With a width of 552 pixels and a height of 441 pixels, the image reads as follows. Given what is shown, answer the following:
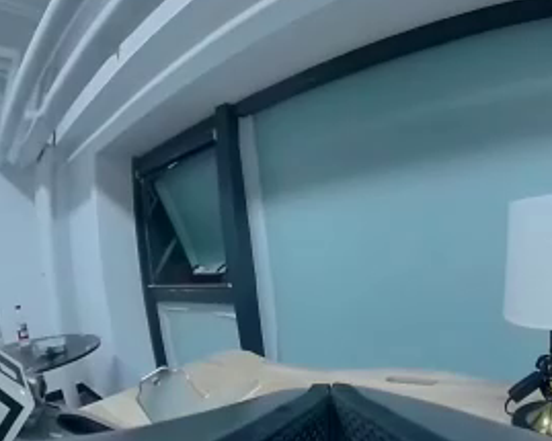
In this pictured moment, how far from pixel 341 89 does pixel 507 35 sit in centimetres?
63.1

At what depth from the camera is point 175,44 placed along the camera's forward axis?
3.957 feet

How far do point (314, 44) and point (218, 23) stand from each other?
1.309 feet

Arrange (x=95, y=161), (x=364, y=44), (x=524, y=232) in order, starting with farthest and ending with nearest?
(x=95, y=161), (x=364, y=44), (x=524, y=232)

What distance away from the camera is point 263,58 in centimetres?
107.7

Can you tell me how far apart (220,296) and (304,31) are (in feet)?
4.021

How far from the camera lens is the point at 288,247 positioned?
1.340 m

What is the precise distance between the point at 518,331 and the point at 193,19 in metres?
1.593

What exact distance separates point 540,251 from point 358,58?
0.981 m

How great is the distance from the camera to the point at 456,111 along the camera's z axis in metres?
0.884

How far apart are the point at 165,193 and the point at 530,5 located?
6.611 ft

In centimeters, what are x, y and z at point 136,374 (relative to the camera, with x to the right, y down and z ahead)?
(-92.5, 97.3, 183.8)

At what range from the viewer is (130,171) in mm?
2048

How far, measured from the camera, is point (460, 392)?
517 millimetres

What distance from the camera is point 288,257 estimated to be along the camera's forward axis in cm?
134.1

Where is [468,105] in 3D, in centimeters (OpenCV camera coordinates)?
(61.5, -38.5, 85.7)

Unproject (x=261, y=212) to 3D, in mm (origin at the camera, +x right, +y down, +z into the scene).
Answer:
(-67, -37, 1424)

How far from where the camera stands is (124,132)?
5.267 feet

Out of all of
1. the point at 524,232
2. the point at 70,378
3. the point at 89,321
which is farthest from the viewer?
the point at 70,378

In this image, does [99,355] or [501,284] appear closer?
[501,284]

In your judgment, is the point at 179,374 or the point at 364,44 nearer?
the point at 179,374

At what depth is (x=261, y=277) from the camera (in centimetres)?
142.7

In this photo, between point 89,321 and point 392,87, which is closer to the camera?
point 392,87
